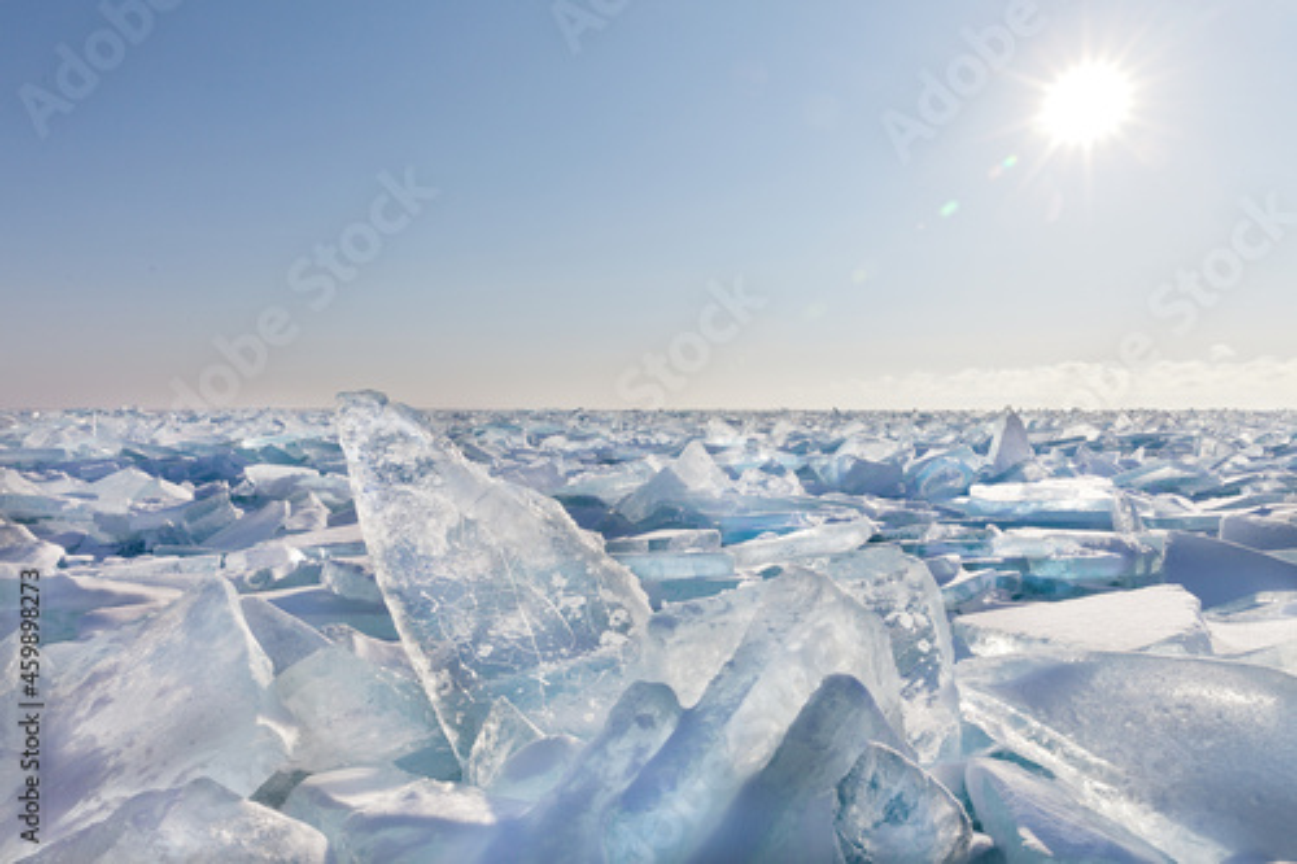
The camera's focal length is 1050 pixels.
The large upright ice shard at pixel column 483, row 577 is how far from the camera? [m] Return JSON.

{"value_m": 2.24}

Can you see whether the spot at column 769, row 699 or the spot at column 364, row 429 is farther from the camera? Return JSON.

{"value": "spot at column 364, row 429"}

Estimate the camera's range to the spot at column 444, row 476. [m] Return JSON.

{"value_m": 2.33}

Could you check if the spot at column 398, row 561 is closer to the camera than 4 meters? Return JSON.

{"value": true}

The spot at column 364, row 429 to the large upright ice shard at pixel column 483, row 577, how far? [m] Return JSON.

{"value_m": 0.44}

Give an estimate of the distance between the spot at column 769, row 699 and the spot at column 444, row 476. [m] Return JSON.

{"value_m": 1.03}

